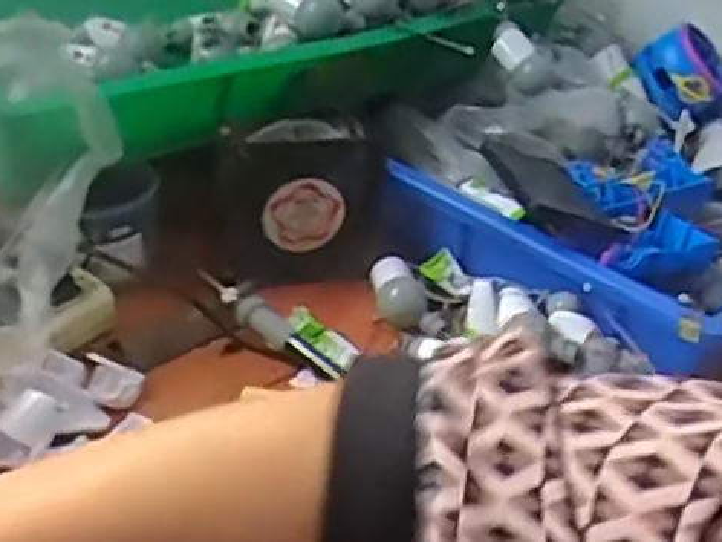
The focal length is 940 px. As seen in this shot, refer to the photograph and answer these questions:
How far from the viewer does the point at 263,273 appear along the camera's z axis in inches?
28.40

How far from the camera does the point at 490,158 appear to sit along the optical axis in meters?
0.746

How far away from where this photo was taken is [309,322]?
0.653 metres

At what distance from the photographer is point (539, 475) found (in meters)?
0.263

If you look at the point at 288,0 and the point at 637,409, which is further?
the point at 288,0

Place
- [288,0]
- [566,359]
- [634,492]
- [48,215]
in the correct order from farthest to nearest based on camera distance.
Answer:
1. [288,0]
2. [566,359]
3. [48,215]
4. [634,492]

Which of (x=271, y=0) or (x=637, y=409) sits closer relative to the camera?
(x=637, y=409)

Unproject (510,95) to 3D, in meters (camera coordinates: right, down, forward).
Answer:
(0.123, -0.144, 0.772)

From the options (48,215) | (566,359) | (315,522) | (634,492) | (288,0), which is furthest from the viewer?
(288,0)

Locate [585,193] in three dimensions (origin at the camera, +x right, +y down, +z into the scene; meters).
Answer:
(0.174, -0.060, 0.724)

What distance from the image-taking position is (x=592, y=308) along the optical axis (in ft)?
2.146

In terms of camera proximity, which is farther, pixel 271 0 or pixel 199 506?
pixel 271 0

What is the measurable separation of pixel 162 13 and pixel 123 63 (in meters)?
0.381

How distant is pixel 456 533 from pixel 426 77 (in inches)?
23.28

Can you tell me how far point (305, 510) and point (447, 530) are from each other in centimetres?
4.2

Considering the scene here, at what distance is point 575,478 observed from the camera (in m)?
0.258

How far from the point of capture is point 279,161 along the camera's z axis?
63.4 cm

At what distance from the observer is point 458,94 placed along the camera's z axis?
0.821m

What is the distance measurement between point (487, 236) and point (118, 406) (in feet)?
0.944

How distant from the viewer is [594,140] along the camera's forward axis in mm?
796

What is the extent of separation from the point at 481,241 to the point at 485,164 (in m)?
0.075

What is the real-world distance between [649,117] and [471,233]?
190 millimetres

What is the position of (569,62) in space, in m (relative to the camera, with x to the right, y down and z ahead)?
(0.177, -0.177, 0.793)
